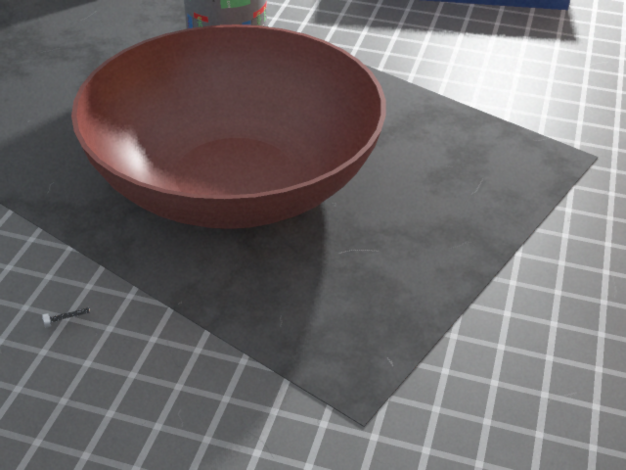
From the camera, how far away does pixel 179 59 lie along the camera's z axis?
618 millimetres

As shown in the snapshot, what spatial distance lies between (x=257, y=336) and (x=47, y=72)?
0.32 meters

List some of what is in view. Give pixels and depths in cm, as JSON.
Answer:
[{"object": "bolt", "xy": [63, 316], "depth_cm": 48.7}]

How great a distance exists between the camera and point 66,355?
0.47 metres

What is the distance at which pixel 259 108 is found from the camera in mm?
627

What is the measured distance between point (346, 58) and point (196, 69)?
0.11 m

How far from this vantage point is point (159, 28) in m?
0.74

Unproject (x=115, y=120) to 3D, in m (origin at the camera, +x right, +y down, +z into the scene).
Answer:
(-0.129, -0.075, 0.583)

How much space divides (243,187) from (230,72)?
10.1 cm

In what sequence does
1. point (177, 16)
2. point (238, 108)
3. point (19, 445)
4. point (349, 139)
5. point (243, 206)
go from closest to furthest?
1. point (19, 445)
2. point (243, 206)
3. point (349, 139)
4. point (238, 108)
5. point (177, 16)

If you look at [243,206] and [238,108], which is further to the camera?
[238,108]

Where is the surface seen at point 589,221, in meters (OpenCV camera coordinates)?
(0.175, -0.008, 0.563)

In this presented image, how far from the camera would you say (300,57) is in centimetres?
61.8

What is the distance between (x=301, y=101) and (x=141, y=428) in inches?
10.70

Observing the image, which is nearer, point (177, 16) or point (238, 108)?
point (238, 108)

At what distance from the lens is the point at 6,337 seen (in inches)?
18.96

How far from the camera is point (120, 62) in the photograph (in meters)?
0.59

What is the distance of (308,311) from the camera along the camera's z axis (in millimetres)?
498
